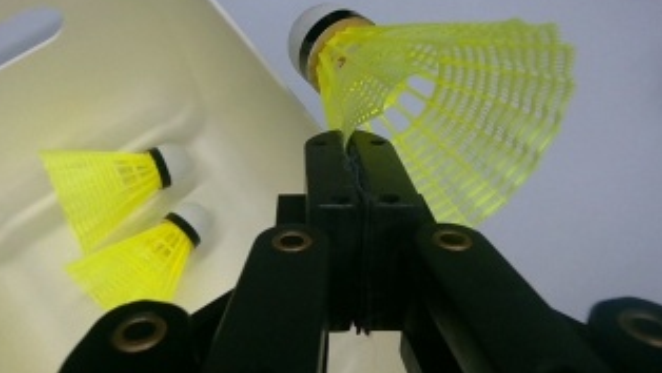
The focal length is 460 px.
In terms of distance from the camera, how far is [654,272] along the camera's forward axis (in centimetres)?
34.3

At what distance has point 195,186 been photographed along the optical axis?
29.9 cm

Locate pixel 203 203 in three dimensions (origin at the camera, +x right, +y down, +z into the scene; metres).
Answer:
(-0.084, 0.011, 0.298)

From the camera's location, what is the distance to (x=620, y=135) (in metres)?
0.367

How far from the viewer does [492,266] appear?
0.239ft

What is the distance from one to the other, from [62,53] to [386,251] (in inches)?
8.73

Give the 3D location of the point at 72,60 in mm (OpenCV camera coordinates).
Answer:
(-138, -67, 237)

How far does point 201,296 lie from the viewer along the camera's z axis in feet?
0.930

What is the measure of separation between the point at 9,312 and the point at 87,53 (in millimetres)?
161

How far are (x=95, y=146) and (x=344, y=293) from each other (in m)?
0.258

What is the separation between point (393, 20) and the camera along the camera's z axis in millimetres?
357

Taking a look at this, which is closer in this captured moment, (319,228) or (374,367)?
(319,228)

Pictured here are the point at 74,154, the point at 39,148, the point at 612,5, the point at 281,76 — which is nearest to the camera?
the point at 74,154

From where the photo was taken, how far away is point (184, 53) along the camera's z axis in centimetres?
26.5

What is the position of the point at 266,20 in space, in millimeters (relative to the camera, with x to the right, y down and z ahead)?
(-48, -124, 339)

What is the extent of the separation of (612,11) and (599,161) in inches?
5.43

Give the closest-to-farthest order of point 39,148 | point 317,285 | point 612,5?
point 317,285, point 39,148, point 612,5

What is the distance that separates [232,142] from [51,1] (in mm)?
134

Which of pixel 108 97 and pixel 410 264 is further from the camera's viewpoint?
pixel 108 97

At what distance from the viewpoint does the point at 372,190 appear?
92 millimetres

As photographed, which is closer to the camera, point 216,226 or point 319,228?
point 319,228

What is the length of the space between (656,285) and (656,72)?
0.176m

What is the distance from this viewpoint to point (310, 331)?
0.059m
